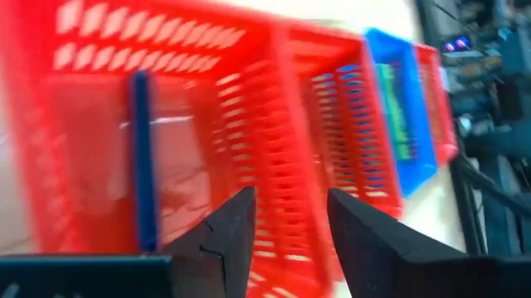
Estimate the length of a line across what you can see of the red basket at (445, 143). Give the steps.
Physical size ≈ 15.6 cm
Opposite edges: (425, 45), (448, 161)
Apparent size = √((448 − 425)² + (161 − 45)²) = 118 px
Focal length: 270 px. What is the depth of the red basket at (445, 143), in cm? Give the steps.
Depth = focal length × physical size / apparent size = 270 × 15.6 / 118 = 35.7 cm
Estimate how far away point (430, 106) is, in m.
0.401
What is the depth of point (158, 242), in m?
0.134
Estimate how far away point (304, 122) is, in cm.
14.4
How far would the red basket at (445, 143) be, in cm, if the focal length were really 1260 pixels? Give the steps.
Depth = focal length × physical size / apparent size = 1260 × 15.6 / 118 = 166.6 cm
